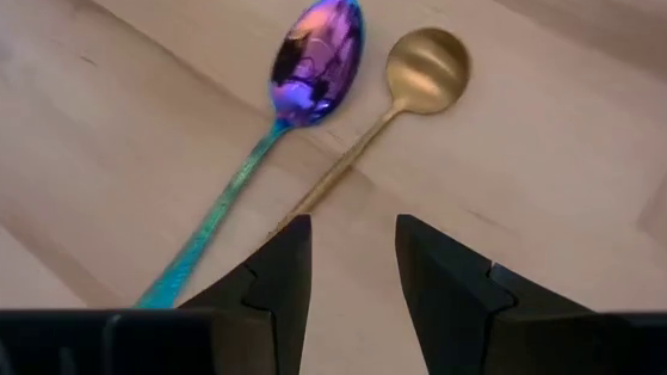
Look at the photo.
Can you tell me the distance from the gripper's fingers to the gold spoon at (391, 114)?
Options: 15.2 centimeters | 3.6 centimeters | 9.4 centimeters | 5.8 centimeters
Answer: 9.4 centimeters
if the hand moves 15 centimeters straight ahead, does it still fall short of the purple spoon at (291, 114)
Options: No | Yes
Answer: No
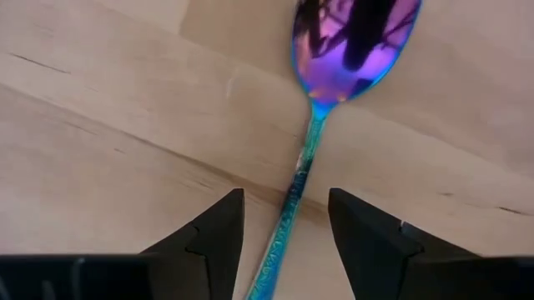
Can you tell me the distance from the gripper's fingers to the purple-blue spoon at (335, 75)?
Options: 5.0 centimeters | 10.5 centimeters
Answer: 5.0 centimeters
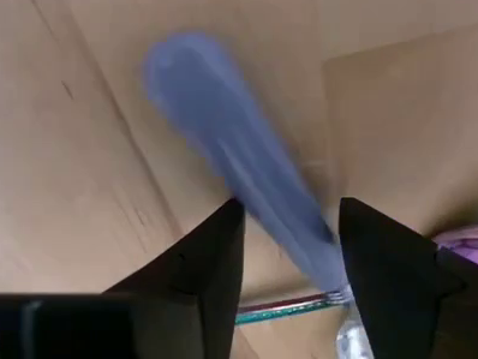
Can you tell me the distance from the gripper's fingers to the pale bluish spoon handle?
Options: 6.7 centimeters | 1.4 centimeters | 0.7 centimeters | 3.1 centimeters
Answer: 3.1 centimeters
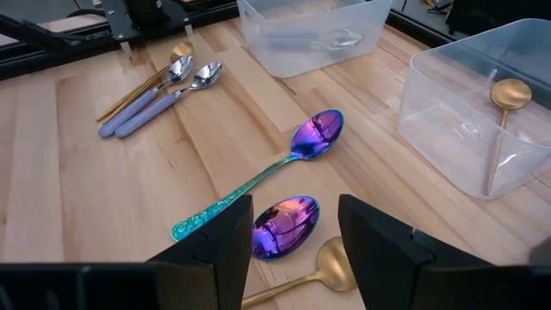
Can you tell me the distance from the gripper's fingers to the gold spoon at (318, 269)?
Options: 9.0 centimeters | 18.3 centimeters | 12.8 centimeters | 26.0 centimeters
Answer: 12.8 centimeters
